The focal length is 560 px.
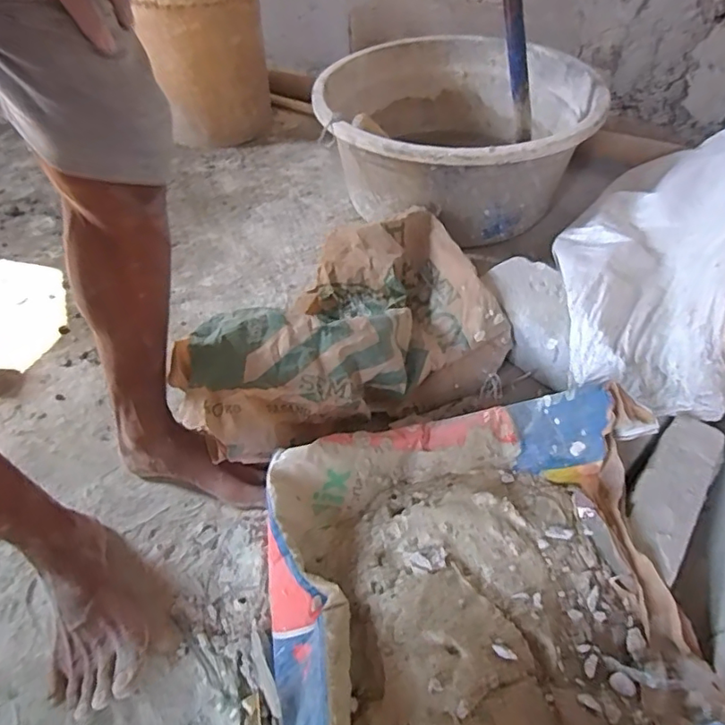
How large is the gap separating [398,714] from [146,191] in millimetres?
465

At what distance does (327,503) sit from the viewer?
605 mm

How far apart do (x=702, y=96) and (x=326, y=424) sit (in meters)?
1.268

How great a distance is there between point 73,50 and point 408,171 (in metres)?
0.633

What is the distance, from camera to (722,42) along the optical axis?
1.253 metres

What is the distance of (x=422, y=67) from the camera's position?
4.182ft

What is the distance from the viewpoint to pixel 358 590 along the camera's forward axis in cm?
54.2

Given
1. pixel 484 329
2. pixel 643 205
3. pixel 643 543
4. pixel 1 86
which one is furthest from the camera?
pixel 643 205

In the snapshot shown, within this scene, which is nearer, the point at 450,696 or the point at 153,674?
the point at 450,696

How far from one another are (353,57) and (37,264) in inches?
30.19

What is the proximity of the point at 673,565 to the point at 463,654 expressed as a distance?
0.234 m

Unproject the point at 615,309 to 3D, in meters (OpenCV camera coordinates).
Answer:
(0.335, -0.071, 0.738)

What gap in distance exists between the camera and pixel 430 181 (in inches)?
36.82

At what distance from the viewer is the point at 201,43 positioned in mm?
1243

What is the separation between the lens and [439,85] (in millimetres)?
1283

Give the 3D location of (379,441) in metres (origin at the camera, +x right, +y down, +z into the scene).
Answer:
(0.019, 0.090, 0.632)

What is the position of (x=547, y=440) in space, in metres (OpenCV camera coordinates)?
(0.209, 0.089, 0.630)

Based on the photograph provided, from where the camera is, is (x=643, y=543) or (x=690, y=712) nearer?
(x=690, y=712)

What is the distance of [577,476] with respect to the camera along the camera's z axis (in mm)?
617

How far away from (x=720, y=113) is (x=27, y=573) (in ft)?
5.437

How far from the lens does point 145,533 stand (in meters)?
0.688

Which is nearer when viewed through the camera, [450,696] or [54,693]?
[450,696]

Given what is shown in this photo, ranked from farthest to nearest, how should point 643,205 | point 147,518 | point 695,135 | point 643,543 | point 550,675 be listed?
point 695,135 → point 643,205 → point 147,518 → point 643,543 → point 550,675
